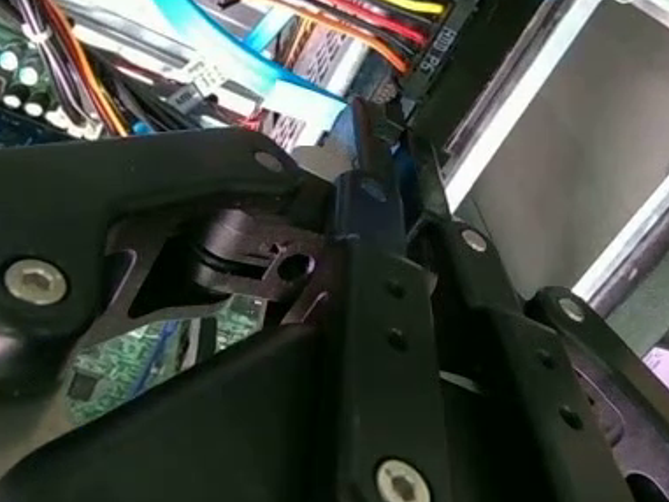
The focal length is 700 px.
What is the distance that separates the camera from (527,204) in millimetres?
258

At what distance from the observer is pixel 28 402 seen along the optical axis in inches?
2.92

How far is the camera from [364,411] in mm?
75

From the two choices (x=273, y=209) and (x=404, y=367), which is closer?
(x=404, y=367)

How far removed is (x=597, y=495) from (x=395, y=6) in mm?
103

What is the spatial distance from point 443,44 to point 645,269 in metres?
0.075

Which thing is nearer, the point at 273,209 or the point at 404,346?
the point at 404,346

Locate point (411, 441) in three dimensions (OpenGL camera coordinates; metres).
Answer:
(0.008, -0.020, -0.074)

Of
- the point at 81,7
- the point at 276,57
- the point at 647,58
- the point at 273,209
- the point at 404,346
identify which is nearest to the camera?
the point at 404,346

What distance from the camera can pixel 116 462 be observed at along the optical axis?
6.6 cm

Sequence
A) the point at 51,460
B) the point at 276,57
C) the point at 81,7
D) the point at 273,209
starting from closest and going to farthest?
the point at 51,460, the point at 273,209, the point at 276,57, the point at 81,7

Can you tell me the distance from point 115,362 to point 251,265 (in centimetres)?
30.1

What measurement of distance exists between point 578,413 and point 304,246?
4.9 cm

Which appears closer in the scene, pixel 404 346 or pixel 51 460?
pixel 51 460

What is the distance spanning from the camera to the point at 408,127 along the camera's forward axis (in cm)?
15.7

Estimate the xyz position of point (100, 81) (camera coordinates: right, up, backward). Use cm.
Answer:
(-8.3, 6.0, -24.1)

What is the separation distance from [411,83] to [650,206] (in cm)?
6.6

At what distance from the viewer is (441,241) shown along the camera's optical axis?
0.413 feet

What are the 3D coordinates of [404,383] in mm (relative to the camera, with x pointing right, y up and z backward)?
(8, -15, -82)

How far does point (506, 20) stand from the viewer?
0.153 meters

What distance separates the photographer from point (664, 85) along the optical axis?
0.664 ft

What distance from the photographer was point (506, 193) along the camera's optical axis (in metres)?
0.277

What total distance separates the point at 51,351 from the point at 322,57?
14.3cm
